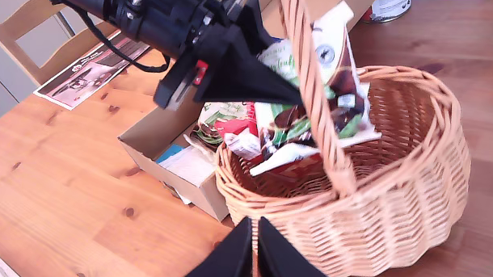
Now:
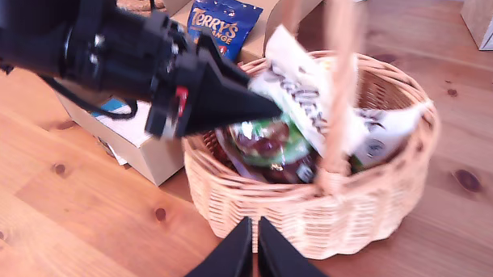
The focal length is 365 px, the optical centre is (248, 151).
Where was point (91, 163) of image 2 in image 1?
[155, 204]
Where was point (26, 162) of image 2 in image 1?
[101, 209]
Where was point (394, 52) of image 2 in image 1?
[440, 61]
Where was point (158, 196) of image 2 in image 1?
[216, 230]
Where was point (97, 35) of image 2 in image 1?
moved
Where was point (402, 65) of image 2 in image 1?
[449, 73]
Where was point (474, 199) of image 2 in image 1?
out of view
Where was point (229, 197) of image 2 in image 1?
hidden
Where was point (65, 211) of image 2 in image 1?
[135, 250]
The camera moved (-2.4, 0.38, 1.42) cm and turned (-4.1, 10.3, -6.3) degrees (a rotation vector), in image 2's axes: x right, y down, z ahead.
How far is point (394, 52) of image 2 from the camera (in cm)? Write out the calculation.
Match in image 1: (440, 61)
Lens distortion: small
Without the rotation = (440, 61) rotated by (4.1, -10.3, 6.3) degrees = (375, 58)
Disparity in x = 375 - 394 = -19 px
Pixels from centre = 375 - 248 = 127 px
Depth = (focal length * move right - pixels from centre * move ahead) / disparity = (365 * (-2.4) - 127 * 1.42) / (-19) = (-876 - 180.34) / (-19) = -1056.34 / (-19) = 55.6 cm
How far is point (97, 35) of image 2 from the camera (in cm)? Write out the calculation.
Match in image 1: it moved, so can't triangulate
Depth: about 22.7 cm
